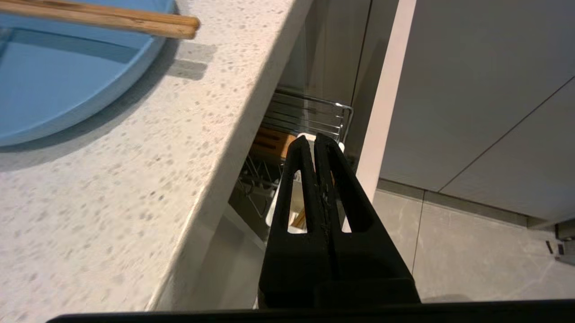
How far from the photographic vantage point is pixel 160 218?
163 millimetres

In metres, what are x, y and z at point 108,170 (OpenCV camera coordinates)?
(-0.107, 0.003, 0.179)

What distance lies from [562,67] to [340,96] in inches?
13.70

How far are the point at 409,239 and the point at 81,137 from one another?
3.132ft

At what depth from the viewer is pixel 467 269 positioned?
0.892m

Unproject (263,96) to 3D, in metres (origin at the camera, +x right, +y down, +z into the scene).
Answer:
(-0.015, -0.052, 0.222)

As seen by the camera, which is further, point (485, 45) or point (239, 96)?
point (485, 45)

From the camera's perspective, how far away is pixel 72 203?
0.171 meters

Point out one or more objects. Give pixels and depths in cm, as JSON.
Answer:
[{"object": "light-blue plate", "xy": [54, 85], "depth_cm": 20.9}, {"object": "pull-out dish rack", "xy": [310, 111], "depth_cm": 56.2}]

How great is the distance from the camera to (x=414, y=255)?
916mm

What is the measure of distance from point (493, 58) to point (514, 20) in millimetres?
65

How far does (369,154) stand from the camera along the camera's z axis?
236 mm

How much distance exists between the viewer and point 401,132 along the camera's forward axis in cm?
67.1

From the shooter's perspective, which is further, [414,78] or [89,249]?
[414,78]

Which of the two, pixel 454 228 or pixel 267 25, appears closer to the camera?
pixel 267 25

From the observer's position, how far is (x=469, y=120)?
0.574m

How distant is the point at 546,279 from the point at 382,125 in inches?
40.33

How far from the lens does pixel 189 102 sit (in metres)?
0.199
